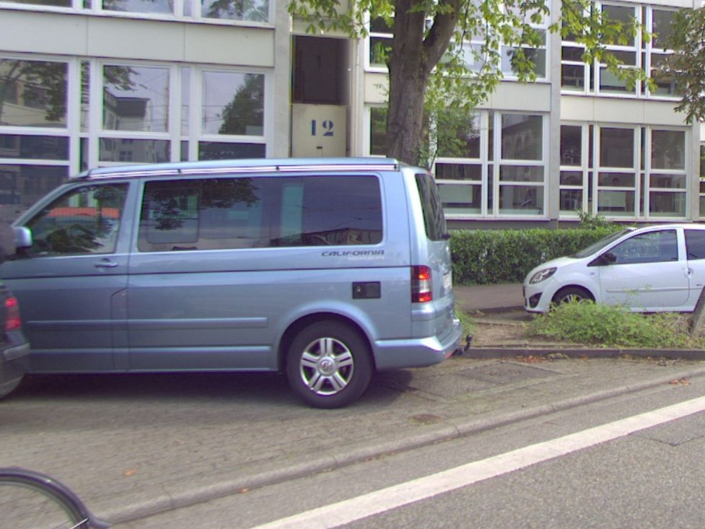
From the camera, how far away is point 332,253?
229 inches

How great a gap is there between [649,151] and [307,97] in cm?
1102

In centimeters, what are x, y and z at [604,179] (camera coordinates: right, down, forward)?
(940, -303, 2564)

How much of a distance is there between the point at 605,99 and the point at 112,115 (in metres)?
13.8

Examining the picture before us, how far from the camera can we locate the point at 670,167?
21.3m

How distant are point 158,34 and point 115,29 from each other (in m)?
0.77

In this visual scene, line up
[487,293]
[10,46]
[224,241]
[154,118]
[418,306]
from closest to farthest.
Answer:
[418,306] < [224,241] < [487,293] < [10,46] < [154,118]

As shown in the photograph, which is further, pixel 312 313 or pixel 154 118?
pixel 154 118

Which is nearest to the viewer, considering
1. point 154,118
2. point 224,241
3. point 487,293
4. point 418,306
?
point 418,306

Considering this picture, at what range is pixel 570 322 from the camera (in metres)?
8.31

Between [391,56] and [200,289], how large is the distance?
4.04 m

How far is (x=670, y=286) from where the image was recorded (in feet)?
31.7

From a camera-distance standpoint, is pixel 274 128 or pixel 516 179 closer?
pixel 274 128

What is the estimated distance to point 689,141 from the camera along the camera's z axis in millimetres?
21355

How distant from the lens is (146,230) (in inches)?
250

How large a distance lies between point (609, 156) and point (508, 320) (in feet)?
59.0

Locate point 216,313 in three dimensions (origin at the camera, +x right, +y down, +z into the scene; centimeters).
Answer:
(-106, 37, 603)

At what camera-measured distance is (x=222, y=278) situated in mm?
5986

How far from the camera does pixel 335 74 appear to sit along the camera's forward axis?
25.9 m

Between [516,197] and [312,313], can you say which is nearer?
[312,313]

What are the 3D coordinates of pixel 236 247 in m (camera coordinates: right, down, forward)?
(-0.91, -0.14, 6.01)

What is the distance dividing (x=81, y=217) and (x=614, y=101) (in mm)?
20849

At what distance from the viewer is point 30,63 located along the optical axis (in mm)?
16627
